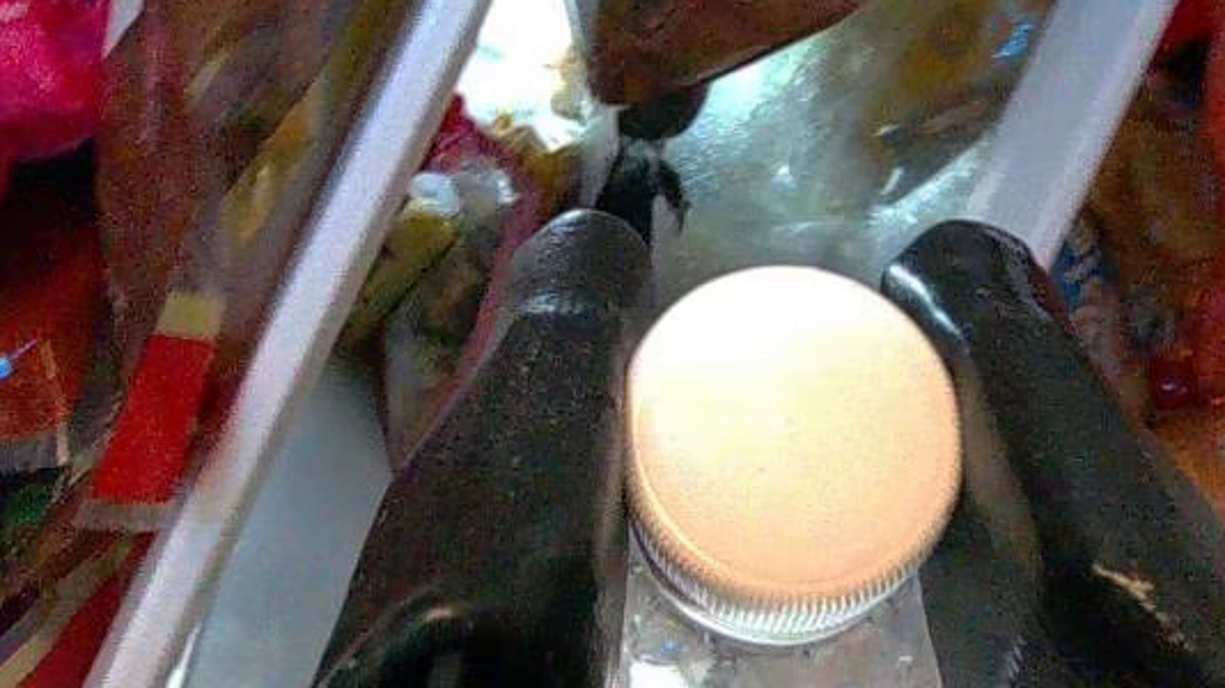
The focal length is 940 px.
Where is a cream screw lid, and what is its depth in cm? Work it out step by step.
Pixel: (792, 407)
Edges: (793, 269), (793, 640)
Size in pixels = 640 - 269 = 371 px
Real size ≈ 3.0 cm
Depth = focal length · real size / size in pixels = 940 · 3.0 / 371 = 7.6 cm
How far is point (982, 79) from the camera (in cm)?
31.5
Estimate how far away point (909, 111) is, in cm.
32.0
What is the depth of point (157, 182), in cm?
16.4
